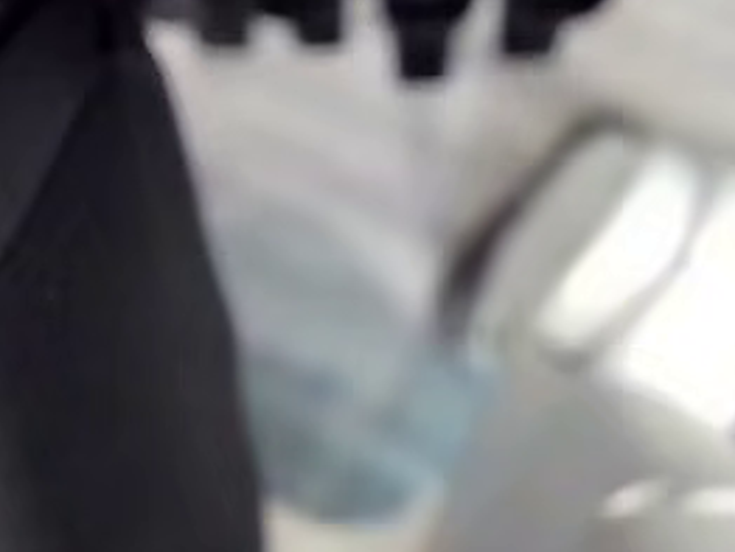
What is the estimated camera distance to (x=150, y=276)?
7.0 centimetres

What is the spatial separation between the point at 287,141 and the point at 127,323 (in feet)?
1.841

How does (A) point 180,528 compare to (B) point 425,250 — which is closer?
(A) point 180,528

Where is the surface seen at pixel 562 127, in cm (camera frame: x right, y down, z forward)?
(13.5, -10.4, 59.6)

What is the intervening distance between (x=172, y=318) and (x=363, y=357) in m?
0.575

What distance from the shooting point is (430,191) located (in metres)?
0.615

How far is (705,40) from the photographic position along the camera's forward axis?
57.3 centimetres

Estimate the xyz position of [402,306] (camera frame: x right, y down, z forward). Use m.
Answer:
(0.025, 0.021, 0.634)

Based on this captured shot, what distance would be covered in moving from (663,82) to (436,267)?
20.0 cm

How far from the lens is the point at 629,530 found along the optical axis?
0.187 meters

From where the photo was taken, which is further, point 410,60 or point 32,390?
point 410,60

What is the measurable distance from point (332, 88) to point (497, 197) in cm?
14.1

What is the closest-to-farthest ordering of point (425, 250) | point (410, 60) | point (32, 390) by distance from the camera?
1. point (32, 390)
2. point (410, 60)
3. point (425, 250)

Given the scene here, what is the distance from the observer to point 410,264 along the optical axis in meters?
0.627

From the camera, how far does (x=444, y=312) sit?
63.3 cm

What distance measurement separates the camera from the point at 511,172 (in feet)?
1.989

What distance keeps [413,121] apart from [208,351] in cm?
54.1

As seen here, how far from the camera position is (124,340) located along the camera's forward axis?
0.067m

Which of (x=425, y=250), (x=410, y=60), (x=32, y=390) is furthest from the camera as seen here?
(x=425, y=250)

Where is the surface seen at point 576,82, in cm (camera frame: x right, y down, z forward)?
(14.4, -13.4, 58.8)

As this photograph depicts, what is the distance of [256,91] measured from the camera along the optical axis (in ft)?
2.007
